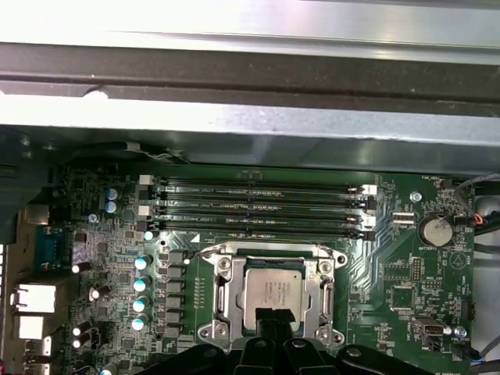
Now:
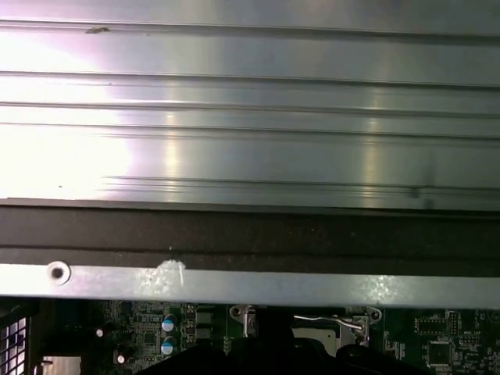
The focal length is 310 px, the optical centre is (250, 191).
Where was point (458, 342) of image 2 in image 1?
[420, 287]
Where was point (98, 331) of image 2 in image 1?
[74, 267]
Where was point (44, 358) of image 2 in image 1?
[20, 286]
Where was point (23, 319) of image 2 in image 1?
[1, 245]
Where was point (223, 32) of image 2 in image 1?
out of view
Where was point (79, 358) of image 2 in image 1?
[53, 287]
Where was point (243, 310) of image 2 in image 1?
[214, 252]
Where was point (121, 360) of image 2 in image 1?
[96, 295]
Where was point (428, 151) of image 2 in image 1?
hidden
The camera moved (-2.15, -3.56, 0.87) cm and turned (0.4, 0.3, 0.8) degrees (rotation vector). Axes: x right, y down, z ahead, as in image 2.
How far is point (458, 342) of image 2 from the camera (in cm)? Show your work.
Match in image 1: (420, 287)
Lens distortion: small
With the camera's turn undone = (420, 287) rotated by (-0.4, -0.3, -0.8) degrees = (420, 287)
Disparity in y = 287 − 342 = -55 px
Pixels from centre = 287 − 191 = 96 px
Depth = (focal length × move down − pixels from centre × move ahead) / disparity = (310 × (-3.56) − 96 × 0.87) / (-55) = (-1103.6 − 83.52) / (-55) = -1187.12 / (-55) = 21.6 cm
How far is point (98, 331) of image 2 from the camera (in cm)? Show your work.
Match in image 1: (74, 267)
Lens distortion: small
With the camera's turn undone = (74, 267) rotated by (-0.4, -0.3, -0.8) degrees = (73, 272)
Disparity in y = 272 − 331 = -59 px
Pixels from centre = 272 − 191 = 81 px
Depth = (focal length × move down − pixels from centre × move ahead) / disparity = (310 × (-3.56) − 81 × 0.87) / (-59) = (-1103.6 − 70.47) / (-59) = -1174.07 / (-59) = 19.9 cm
